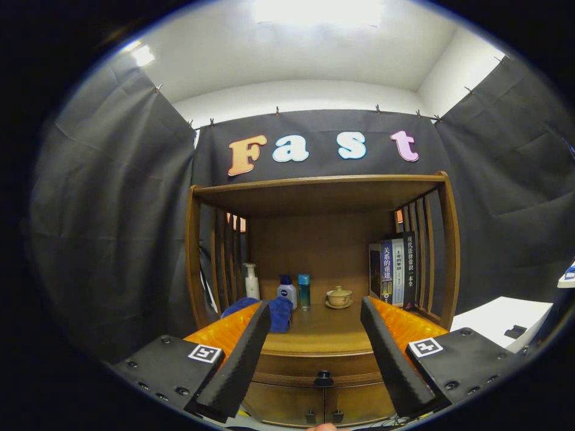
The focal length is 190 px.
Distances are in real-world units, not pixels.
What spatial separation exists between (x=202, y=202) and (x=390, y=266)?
0.517m

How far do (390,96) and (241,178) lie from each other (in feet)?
6.681

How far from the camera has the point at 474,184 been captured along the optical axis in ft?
2.600

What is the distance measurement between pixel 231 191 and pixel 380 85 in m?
2.550

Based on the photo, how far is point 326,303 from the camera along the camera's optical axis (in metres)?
0.584

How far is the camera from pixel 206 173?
3.975ft

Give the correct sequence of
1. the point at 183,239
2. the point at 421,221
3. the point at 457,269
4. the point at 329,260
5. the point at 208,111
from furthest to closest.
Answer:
the point at 208,111 → the point at 183,239 → the point at 329,260 → the point at 421,221 → the point at 457,269

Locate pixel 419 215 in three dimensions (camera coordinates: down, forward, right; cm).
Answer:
(-0.2, 44.1, 36.1)

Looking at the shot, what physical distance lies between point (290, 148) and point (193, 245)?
3.271 ft

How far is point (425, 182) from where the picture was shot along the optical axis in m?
0.315

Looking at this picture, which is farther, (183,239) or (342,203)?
(183,239)

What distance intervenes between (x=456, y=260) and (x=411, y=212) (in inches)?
10.19

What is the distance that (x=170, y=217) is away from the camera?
0.947 meters

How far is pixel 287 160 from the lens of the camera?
115.7 centimetres

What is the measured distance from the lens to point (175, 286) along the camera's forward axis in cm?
88.2

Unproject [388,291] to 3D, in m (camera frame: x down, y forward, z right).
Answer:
(0.236, 0.428, 0.264)

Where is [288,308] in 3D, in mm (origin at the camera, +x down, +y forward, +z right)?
(287, 465, -4)

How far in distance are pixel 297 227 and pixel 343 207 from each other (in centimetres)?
20.5

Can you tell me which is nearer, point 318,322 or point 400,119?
point 318,322

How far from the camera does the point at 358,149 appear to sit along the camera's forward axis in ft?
3.647

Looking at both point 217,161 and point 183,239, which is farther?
point 217,161

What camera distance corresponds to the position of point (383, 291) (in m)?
0.434

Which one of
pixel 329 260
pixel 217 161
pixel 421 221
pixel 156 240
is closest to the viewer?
pixel 421 221
